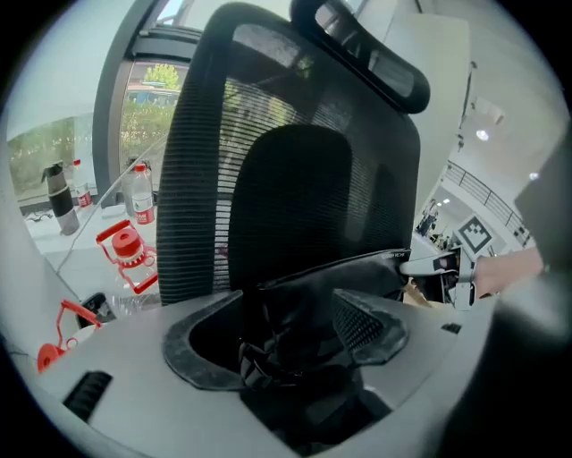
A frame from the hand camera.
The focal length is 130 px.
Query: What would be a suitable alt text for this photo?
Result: A fisheye view from a gripper facing a black office chair, with bottles on a white surface by a window.
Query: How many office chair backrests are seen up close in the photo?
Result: Just one.
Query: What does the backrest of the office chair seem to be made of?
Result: It seems to be made of black mesh on a plastic frame.
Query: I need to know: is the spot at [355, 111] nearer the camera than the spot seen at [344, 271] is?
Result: No.
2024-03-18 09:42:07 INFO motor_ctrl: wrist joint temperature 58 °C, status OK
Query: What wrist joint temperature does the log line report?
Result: 58 °C
